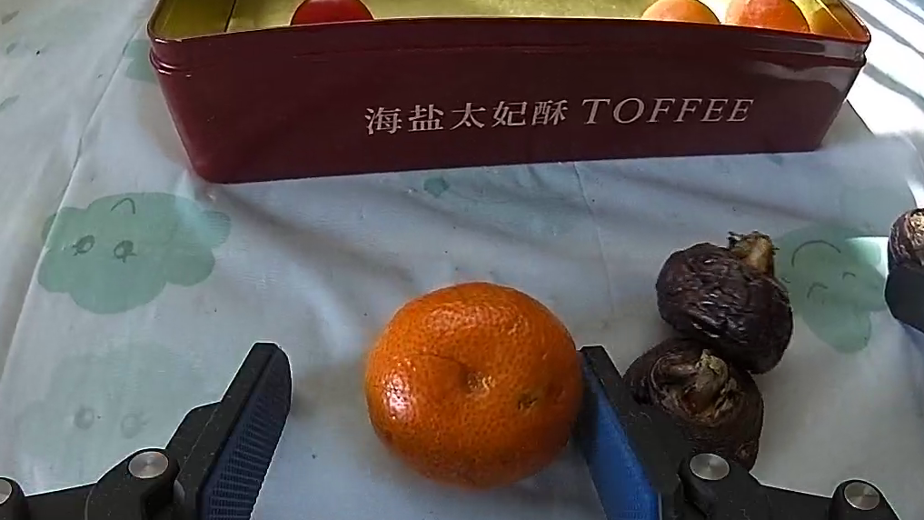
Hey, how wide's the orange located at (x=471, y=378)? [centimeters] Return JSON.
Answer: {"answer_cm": 4.0}
